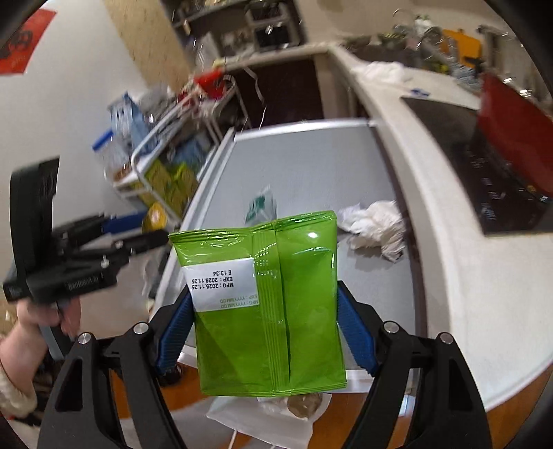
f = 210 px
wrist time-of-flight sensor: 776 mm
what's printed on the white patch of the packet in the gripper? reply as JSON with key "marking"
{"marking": "dark printed text, including MFG and EXP dates"}
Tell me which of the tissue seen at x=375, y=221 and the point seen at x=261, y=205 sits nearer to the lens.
The tissue.
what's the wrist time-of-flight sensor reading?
776 mm
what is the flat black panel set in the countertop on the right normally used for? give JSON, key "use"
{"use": "cooking food"}
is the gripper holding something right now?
Yes, it has a packet between its fingers.
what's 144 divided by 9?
16
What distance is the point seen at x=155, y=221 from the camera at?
19.3 centimeters.
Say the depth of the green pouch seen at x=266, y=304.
10.0 centimeters.
